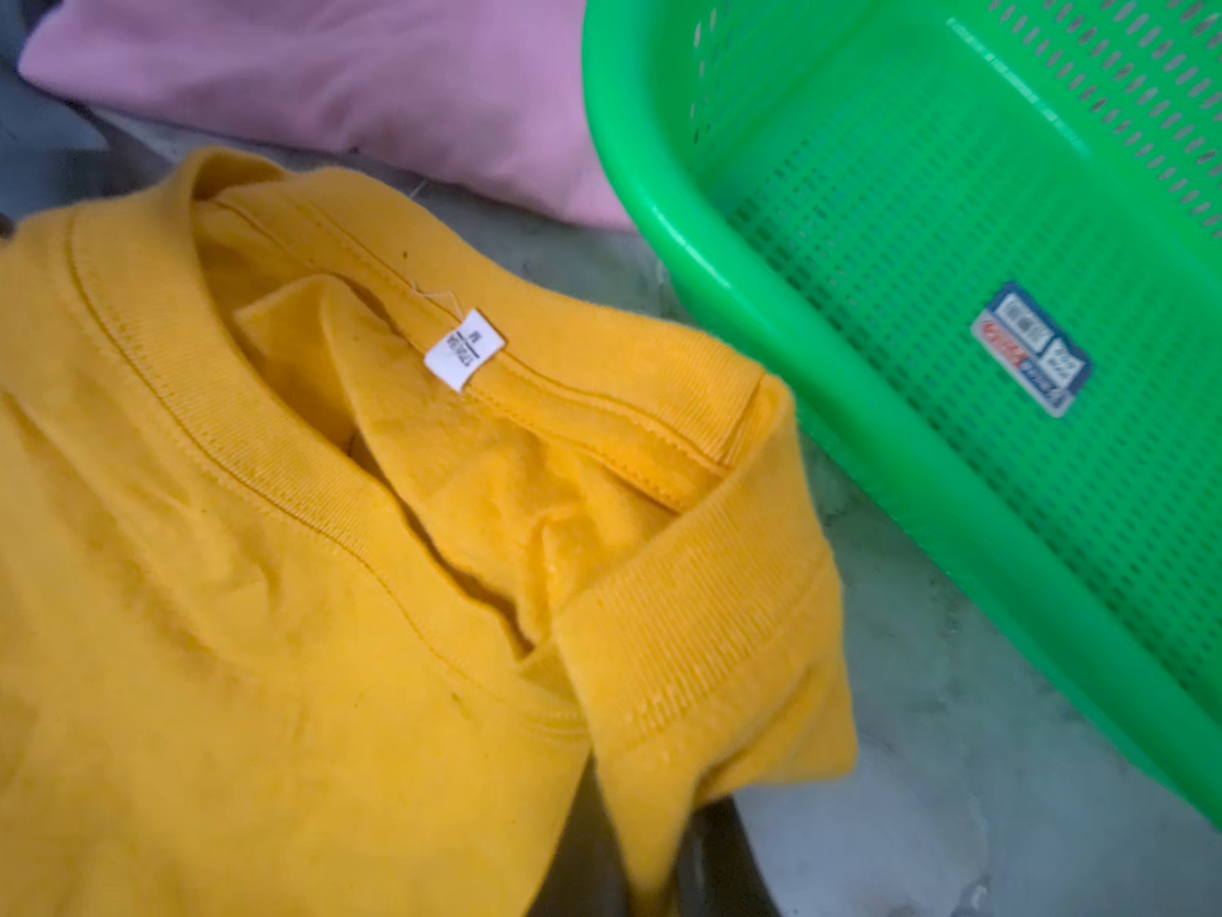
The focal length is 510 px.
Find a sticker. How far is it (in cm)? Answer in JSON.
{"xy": [1013, 329], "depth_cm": 23.2}
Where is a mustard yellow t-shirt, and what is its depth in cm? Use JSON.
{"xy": [316, 597], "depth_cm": 12.5}
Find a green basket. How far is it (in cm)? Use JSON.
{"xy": [1003, 215], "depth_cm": 24.1}
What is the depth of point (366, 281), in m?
0.122
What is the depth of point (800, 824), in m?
0.195
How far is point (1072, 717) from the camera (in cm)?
21.7
